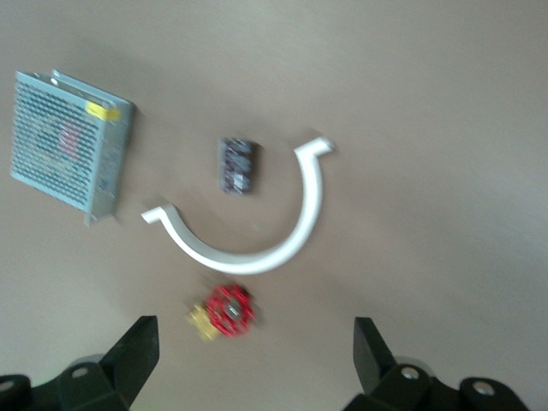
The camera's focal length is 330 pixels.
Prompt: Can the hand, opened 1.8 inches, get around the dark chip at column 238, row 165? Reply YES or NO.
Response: YES

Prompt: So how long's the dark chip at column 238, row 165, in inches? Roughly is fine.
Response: 2 inches

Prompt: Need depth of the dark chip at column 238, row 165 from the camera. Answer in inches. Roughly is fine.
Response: 12 inches

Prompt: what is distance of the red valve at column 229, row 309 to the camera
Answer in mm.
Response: 330 millimeters

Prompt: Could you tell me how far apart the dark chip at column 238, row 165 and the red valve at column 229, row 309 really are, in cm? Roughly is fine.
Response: 14 centimeters

